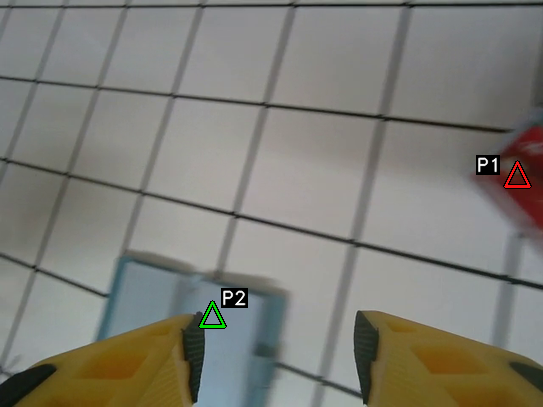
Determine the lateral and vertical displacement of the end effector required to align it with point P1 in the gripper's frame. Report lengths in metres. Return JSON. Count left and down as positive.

{"left_m": -0.146, "down_m": -0.001}

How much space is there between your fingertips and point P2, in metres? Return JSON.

{"answer_m": 0.176}

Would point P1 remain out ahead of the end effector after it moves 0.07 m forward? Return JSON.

{"answer": true}

